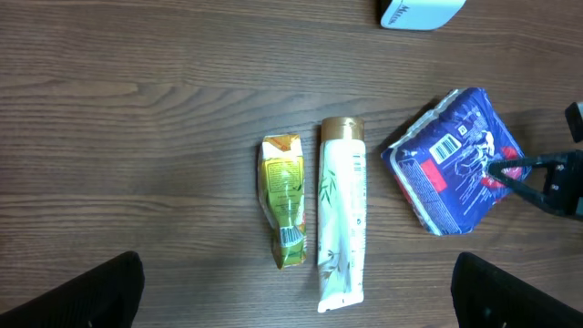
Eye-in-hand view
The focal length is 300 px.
**Sideways distance, fingertips to the purple bag at pixel (458, 138)? Measure in cm.**
right 17.6 cm

**Would the hand remain short of the tube at pixel (342, 148) following a 10 cm forward move along its axis? (Y/N)**
Y

**In the direction the gripper is pointing, how far off is the purple bag at pixel (458, 138)? Measure in cm.**
22.6 cm

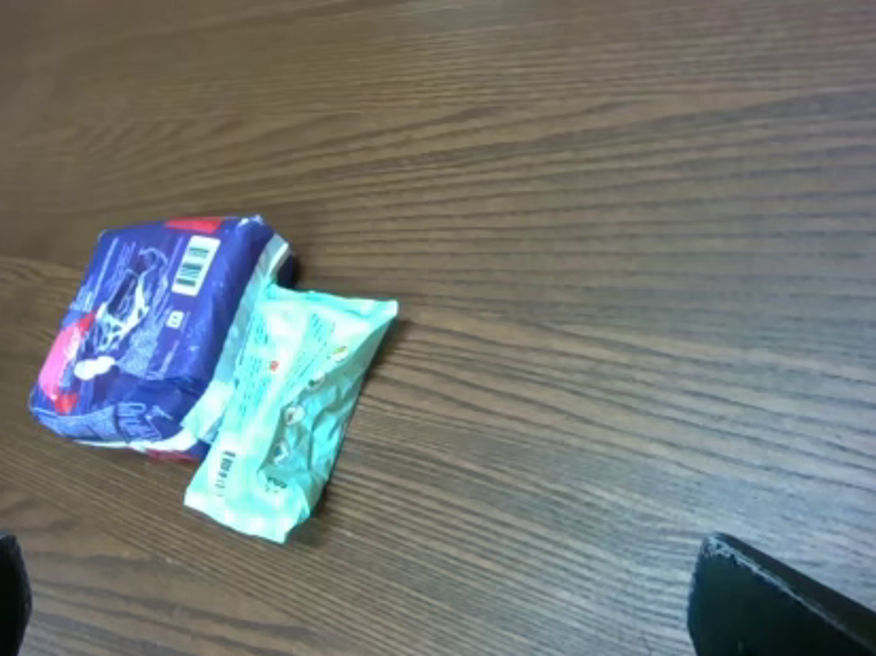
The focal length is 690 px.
**Sideways distance, fingertips to the purple bag at pixel (132, 389)? Measure in cm.**
left 11.3 cm

**Would the hand remain short of the purple bag at pixel (132, 389) following a 50 cm forward move along its axis? (Y/N)**
N

**In the direction the gripper is pointing, how far off is the teal packet at pixel (314, 332)? Measure in cm.**
23.3 cm

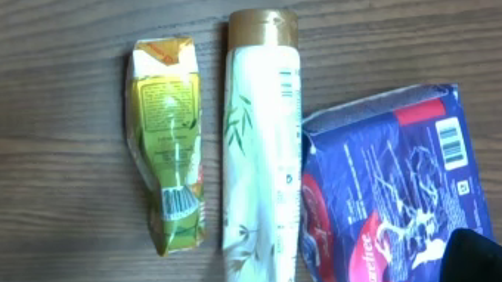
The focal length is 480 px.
**Sideways distance, fingertips to the white bottle at pixel (263, 76)? Measure in cm.**
right 5.3 cm

**Would the hand remain short of the white bottle at pixel (263, 76) following a 40 cm forward move along its axis? (Y/N)**
N

